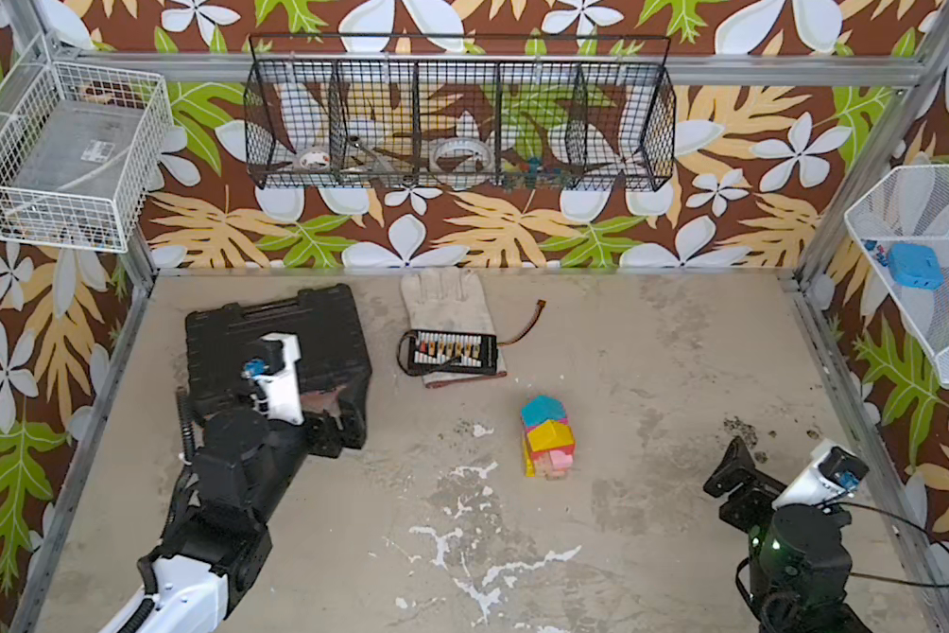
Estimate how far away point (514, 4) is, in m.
0.89
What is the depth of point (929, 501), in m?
0.97
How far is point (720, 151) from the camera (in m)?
1.07
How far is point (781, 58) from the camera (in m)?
0.95
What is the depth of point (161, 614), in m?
0.53
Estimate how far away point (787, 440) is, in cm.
102.9
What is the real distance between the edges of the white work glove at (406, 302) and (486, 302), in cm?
13.4
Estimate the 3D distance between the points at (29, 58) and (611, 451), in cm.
94.8
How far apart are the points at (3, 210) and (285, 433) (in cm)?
41.5
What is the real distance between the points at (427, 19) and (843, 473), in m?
0.72
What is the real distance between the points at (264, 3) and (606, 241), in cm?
66.2
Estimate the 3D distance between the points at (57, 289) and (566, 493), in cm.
78.1
